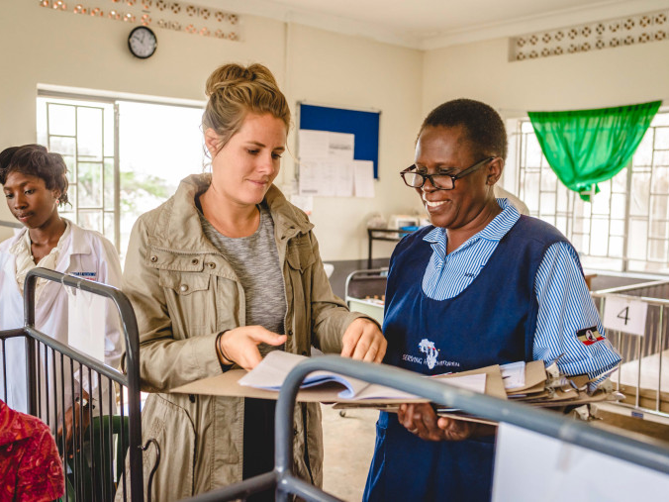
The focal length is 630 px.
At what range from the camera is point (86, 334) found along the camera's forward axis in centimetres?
135

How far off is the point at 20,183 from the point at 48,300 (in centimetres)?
43

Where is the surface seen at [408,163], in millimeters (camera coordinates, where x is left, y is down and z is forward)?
(-749, -885, 6369)

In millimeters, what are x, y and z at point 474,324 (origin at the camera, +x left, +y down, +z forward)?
(-269, 141, 1205)

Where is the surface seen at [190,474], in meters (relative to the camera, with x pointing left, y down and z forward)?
(0.28, 0.44, 1.23)

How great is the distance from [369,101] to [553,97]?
165 centimetres

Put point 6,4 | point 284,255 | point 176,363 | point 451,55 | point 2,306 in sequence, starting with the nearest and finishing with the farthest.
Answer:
point 176,363
point 284,255
point 2,306
point 6,4
point 451,55

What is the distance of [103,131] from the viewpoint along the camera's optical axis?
14.9 feet

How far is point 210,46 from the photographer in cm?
488

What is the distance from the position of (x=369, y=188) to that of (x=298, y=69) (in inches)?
51.6

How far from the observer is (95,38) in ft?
14.1

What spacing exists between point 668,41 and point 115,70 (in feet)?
13.4

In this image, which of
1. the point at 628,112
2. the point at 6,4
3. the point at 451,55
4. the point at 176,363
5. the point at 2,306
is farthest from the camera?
the point at 451,55

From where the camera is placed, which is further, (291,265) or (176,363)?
(291,265)

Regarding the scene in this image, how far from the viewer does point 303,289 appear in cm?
143

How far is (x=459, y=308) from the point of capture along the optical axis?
1.22m

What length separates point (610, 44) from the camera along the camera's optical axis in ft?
16.5

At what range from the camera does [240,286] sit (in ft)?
4.21

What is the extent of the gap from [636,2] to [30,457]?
16.8 ft

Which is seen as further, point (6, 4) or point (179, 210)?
point (6, 4)

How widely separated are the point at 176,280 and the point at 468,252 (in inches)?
23.4

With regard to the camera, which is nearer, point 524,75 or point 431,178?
point 431,178

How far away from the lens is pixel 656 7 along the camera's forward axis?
468 cm
